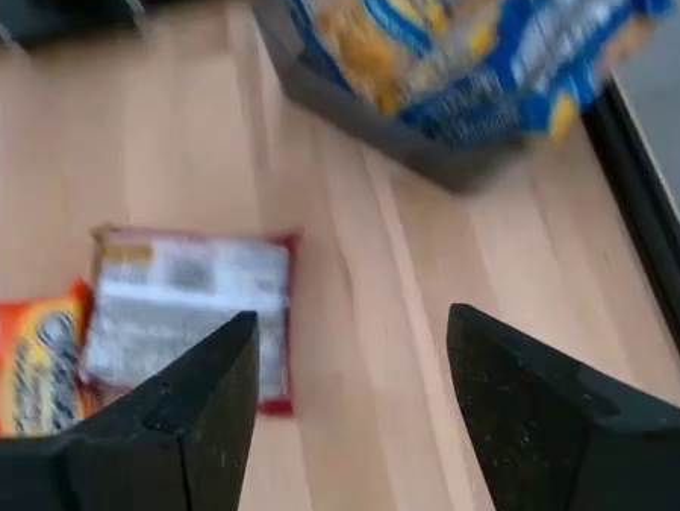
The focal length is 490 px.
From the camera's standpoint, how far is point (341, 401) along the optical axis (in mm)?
310

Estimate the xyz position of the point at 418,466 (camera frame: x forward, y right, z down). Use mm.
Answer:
(300, 47, 127)

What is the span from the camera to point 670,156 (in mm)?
1251

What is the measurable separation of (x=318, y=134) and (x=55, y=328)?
0.221 meters

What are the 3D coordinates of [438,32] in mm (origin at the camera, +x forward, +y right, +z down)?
(350, 68, -156)

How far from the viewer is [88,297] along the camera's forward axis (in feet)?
0.988

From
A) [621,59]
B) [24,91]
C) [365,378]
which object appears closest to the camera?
[621,59]

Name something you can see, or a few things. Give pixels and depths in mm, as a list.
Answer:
- silver-and-red packet (190, 319): 289 mm

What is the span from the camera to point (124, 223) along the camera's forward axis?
0.343m

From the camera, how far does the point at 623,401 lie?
6.7 cm

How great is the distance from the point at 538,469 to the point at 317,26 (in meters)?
0.310

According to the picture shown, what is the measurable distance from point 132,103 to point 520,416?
1.244ft

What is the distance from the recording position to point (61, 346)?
282 millimetres

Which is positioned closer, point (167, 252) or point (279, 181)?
point (167, 252)

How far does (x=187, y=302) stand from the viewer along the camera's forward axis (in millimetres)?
290

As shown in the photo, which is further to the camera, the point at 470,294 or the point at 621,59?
the point at 470,294

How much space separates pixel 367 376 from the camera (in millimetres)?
315

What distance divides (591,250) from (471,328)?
285 millimetres
